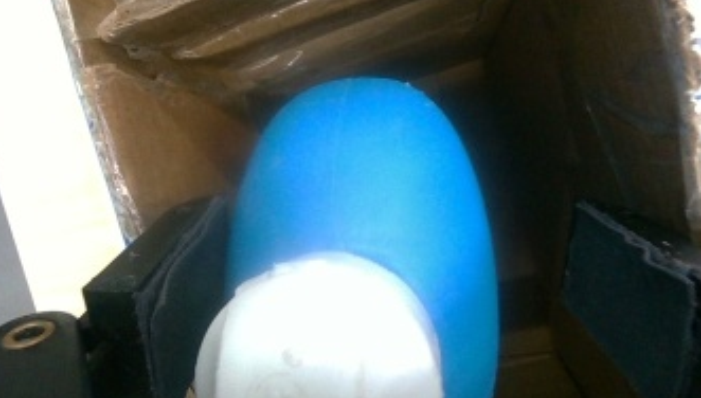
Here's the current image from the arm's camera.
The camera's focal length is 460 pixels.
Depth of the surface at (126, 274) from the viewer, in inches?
Roughly 2.6 in from the viewpoint.
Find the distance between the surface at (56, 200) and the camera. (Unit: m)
That's 0.300 m.
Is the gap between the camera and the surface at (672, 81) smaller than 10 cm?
yes
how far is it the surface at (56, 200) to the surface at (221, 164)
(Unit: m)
They're about 0.234 m apart.
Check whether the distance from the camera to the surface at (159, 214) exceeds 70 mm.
yes
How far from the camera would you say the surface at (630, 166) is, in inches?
Estimated at 3.3 in.
